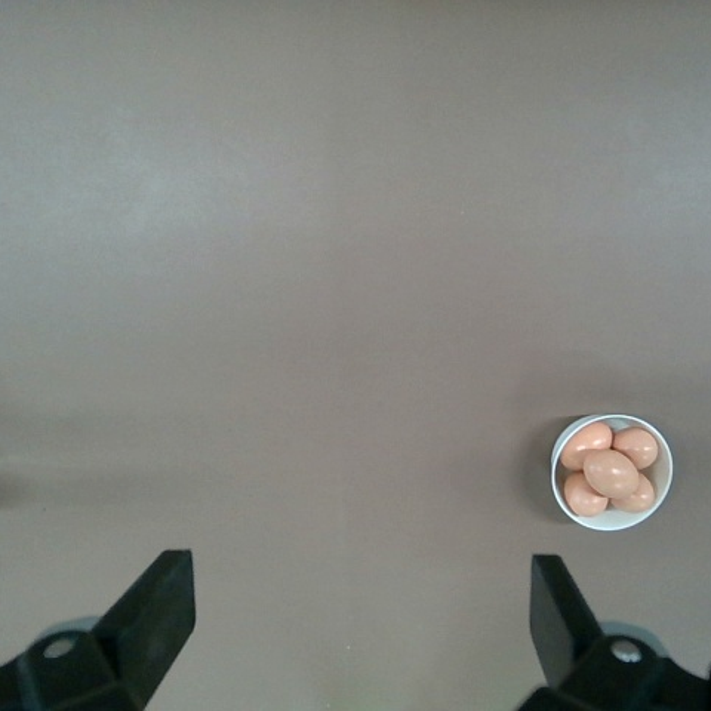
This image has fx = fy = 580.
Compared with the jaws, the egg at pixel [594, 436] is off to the right.
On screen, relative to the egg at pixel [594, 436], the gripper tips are lower.
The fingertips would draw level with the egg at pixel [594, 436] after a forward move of 384 mm.
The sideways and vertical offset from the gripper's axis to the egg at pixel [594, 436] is 198 mm to the right and 61 mm down.
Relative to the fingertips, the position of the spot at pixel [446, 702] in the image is lower.
